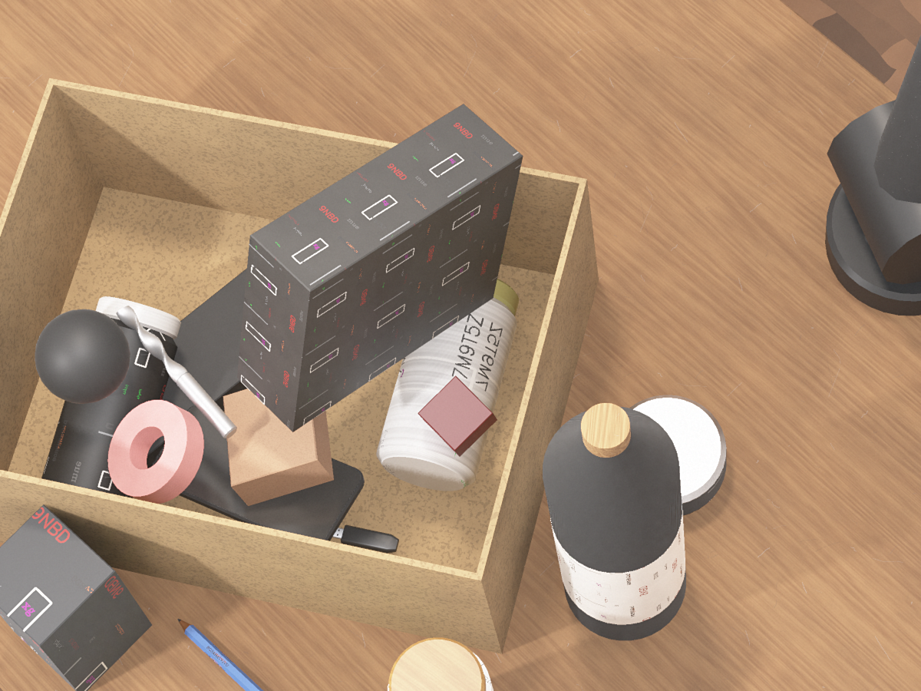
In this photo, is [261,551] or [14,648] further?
[14,648]

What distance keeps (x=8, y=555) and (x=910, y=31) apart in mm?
1360

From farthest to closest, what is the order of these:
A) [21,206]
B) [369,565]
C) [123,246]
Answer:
[123,246] > [21,206] > [369,565]

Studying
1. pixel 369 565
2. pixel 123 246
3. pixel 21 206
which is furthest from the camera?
pixel 123 246

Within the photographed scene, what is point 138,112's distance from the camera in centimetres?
193.7

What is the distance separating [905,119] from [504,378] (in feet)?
1.213

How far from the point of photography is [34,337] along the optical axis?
1.996 metres

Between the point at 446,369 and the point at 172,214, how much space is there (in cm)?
28.8

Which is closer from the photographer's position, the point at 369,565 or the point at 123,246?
the point at 369,565

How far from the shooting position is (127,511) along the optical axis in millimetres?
1816

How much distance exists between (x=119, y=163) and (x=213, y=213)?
84 mm

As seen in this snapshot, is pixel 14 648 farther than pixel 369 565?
Yes

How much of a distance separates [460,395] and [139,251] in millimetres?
333

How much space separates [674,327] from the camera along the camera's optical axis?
6.543 feet

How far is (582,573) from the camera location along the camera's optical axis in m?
1.783

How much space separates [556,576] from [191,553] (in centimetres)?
26.5

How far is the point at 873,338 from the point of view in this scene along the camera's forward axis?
197.6 centimetres

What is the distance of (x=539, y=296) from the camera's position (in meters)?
2.011

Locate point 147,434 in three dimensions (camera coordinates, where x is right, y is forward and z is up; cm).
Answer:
(-22.2, 189.6, -6.3)

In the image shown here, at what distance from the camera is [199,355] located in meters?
1.991

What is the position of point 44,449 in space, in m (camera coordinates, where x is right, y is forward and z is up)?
(-0.311, 2.001, -0.078)

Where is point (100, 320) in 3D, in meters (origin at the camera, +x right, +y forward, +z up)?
(-0.252, 1.869, 0.017)

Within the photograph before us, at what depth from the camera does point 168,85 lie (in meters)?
2.117
